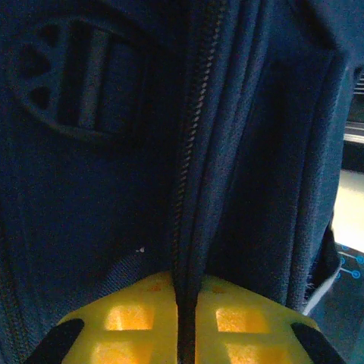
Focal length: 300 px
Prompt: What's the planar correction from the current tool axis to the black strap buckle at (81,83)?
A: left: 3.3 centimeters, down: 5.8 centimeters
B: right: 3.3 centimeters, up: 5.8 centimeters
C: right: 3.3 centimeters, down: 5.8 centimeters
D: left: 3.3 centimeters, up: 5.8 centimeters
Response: D

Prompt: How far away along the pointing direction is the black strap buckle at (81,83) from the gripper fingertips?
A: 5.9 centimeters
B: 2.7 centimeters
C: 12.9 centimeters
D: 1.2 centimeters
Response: B

